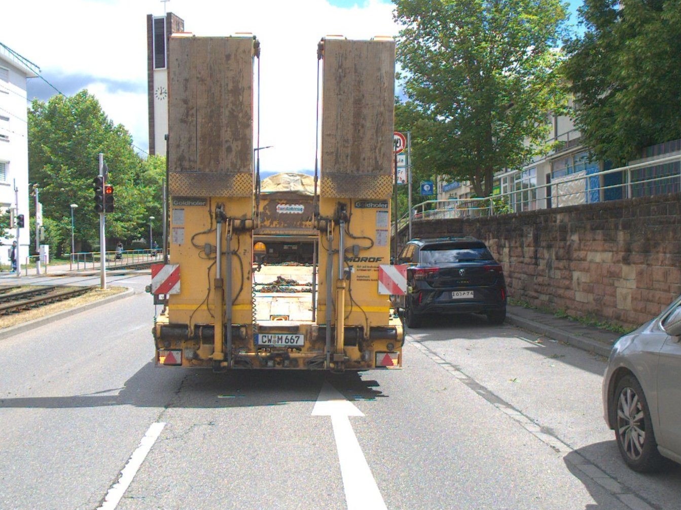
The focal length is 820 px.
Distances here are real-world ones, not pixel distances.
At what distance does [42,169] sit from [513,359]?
6157 centimetres

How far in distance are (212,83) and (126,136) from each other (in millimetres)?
61892

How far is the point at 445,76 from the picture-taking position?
24.7 m

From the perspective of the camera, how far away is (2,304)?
22590mm

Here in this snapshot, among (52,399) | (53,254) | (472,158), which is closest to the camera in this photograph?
(52,399)

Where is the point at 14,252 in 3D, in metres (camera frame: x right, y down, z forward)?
(-17.55, -0.13, 43.35)

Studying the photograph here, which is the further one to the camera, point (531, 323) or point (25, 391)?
point (531, 323)

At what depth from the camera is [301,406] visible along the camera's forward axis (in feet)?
25.7

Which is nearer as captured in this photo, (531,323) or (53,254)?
(531,323)

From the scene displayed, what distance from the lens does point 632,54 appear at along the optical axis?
51.8 feet

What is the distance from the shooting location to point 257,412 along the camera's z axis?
796 cm

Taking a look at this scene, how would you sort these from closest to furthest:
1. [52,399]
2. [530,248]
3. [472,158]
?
[52,399] < [530,248] < [472,158]

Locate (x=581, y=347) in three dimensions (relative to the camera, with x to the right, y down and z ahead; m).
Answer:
(3.36, 1.23, 11.64)

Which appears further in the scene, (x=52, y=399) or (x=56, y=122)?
(x=56, y=122)

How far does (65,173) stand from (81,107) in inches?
238

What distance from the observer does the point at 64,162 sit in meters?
62.2

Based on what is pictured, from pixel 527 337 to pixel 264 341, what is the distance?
19.5 ft

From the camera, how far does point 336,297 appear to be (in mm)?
8170

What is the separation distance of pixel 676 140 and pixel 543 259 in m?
4.02

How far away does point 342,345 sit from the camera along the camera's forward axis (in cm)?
811

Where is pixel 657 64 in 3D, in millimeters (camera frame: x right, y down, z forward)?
(5833, -3349, 15324)

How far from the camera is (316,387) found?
8.80 meters

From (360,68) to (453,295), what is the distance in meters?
7.04
